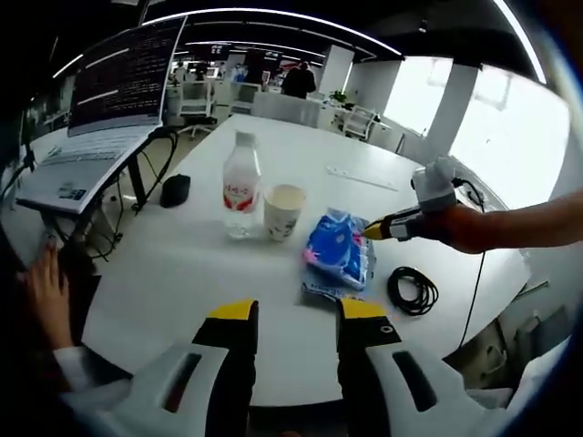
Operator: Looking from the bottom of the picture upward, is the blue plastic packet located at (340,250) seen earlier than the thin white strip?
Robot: yes
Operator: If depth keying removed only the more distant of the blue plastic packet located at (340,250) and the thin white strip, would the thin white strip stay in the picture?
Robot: no
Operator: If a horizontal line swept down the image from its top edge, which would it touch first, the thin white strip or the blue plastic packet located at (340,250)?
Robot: the thin white strip
